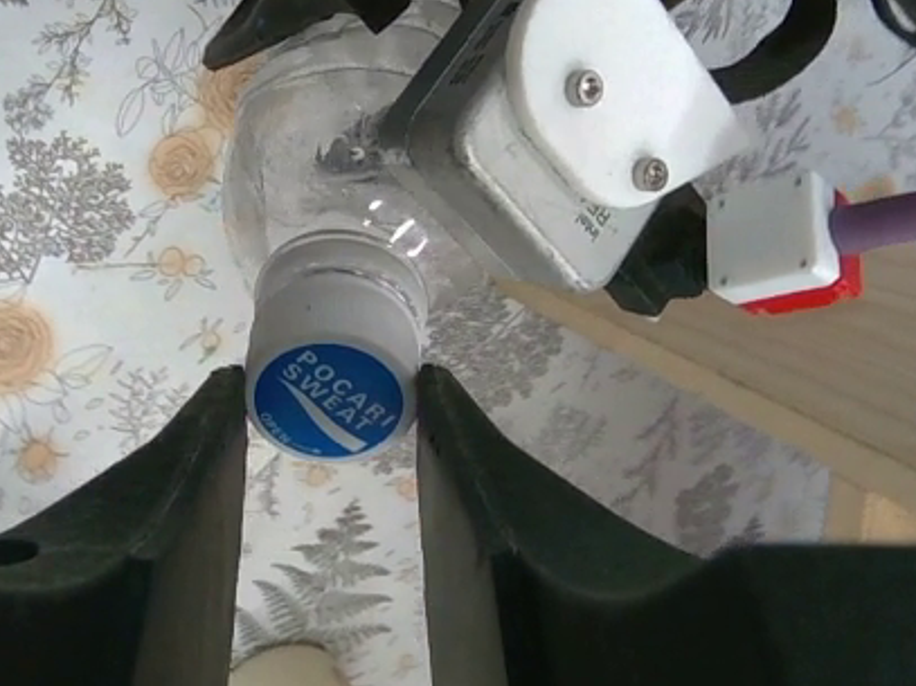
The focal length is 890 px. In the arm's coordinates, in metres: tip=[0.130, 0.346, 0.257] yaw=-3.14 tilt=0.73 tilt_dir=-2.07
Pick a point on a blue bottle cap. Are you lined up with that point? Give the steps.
Blue bottle cap: at (329, 394)
Where the gripper would land, going straight down: (334, 386)
Gap right in the image ≈ -0.005 m
Gap up in the image ≈ 0.003 m
Image right, in the arm's axes = (cos(yaw), sin(yaw)) = (cos(-3.14), sin(-3.14)) = (-1.000, -0.002)
Image up, in the arm's axes = (-sin(yaw), cos(yaw)) = (0.002, -1.000)
Move = gap right × image right + gap up × image up = -0.005 × (-1.000, -0.002) + 0.003 × (0.002, -1.000) = (0.005, -0.003) m
Target = tip + move = (0.130, 0.346) + (0.005, -0.003) = (0.135, 0.343) m
Distance to move = √(0.005² + (-0.003)²) = 0.006 m
Lined up (within 0.02 m)? 0.006 < 0.02, so yes
